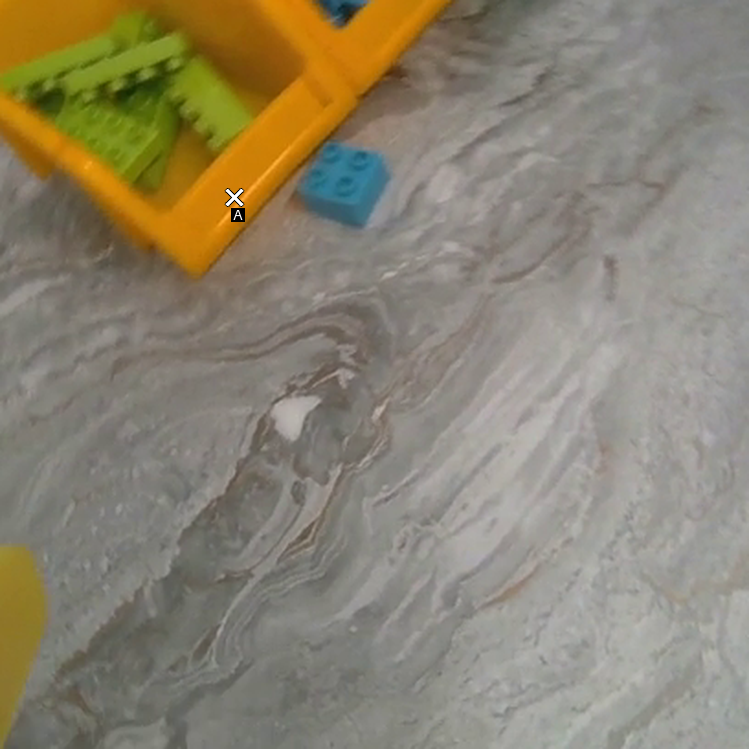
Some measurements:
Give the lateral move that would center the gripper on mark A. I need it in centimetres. left: 7.2
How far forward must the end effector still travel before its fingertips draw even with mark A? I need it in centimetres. 24.4
